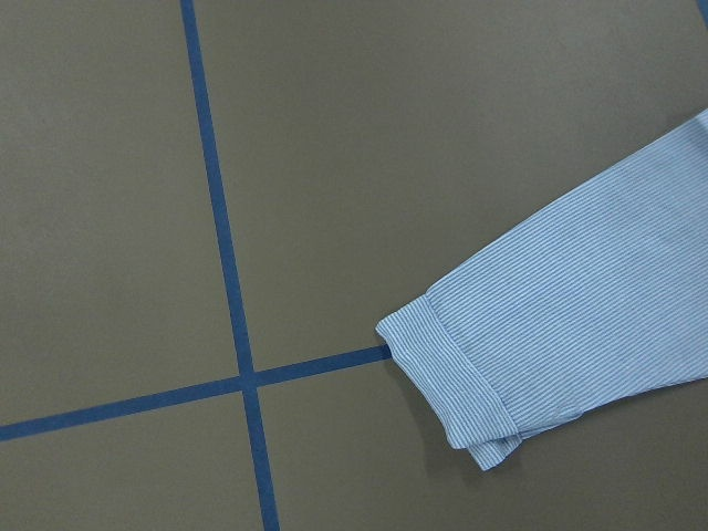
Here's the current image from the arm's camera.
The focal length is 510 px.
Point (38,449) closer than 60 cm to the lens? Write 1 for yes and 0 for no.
1
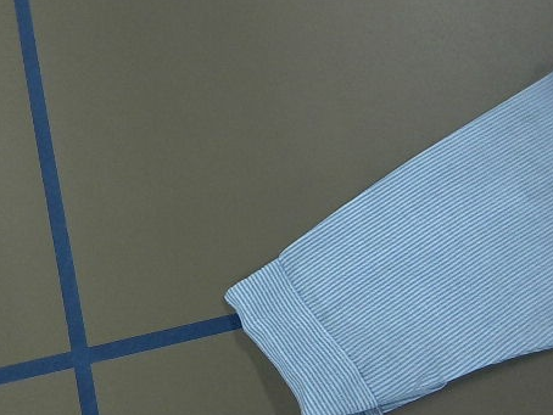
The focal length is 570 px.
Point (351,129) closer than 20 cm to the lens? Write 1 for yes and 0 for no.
0
